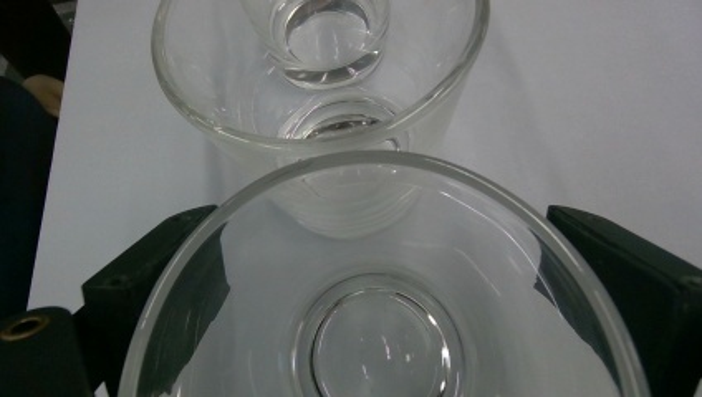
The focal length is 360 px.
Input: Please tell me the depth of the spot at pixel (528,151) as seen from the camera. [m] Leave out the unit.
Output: 0.153
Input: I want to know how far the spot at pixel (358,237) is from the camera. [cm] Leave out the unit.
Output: 13.6
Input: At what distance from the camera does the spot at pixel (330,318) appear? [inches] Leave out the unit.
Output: 5.3
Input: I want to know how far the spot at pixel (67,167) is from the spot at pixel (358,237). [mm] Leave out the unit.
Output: 149
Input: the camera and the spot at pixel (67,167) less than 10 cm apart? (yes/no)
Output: No.
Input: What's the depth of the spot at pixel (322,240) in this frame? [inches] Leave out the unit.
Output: 5.4
